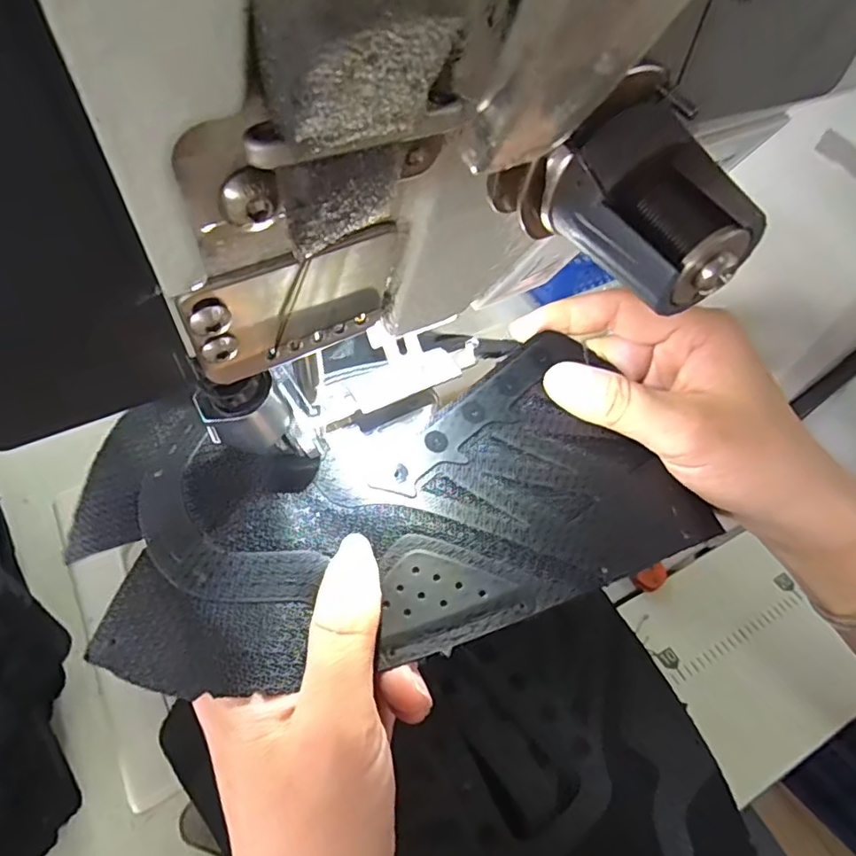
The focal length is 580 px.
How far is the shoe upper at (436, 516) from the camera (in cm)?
20.3
